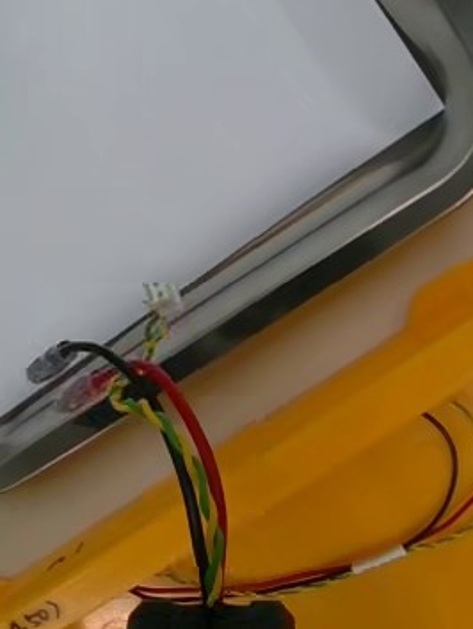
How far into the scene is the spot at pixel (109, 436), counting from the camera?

28.9cm

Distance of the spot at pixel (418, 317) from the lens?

26.4cm

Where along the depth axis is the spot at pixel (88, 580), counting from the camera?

22.7cm

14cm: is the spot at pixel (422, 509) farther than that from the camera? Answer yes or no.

yes

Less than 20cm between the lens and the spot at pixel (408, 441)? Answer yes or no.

no

